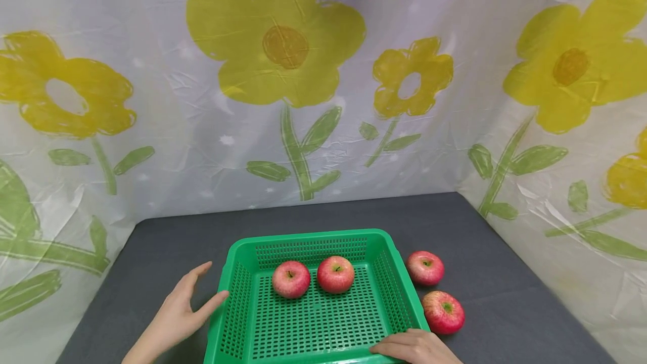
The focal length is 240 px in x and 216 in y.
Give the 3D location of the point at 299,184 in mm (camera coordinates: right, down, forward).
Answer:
(-82, 6, 686)

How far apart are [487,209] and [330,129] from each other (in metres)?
0.535

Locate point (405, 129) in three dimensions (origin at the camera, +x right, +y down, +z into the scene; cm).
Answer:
(18.9, -14.4, 60.1)

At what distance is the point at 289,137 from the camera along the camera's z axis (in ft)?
1.771

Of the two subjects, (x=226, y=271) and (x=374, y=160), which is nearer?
(x=226, y=271)

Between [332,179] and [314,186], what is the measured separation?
0.198 feet

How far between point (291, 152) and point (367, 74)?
24.7 centimetres

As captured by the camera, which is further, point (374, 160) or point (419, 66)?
point (374, 160)

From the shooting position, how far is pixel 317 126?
53.9 centimetres

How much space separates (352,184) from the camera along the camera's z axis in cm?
71.7

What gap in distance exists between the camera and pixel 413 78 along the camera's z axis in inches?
19.89

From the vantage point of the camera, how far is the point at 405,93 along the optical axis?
527mm

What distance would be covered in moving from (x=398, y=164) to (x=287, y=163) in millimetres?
312

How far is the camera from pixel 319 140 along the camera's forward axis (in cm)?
57.7

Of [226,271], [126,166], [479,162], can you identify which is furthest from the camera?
[479,162]

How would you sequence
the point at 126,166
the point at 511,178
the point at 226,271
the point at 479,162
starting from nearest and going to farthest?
the point at 226,271 < the point at 126,166 < the point at 511,178 < the point at 479,162

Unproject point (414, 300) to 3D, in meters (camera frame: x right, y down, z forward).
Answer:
(0.152, 0.232, 0.432)

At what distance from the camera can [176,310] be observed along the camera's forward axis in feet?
1.107

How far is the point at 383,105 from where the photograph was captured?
52.5 cm

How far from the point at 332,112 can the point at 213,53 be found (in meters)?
0.246

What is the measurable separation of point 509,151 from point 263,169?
24.14 inches

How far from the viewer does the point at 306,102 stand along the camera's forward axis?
1.573 ft

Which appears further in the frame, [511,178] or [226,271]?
[511,178]
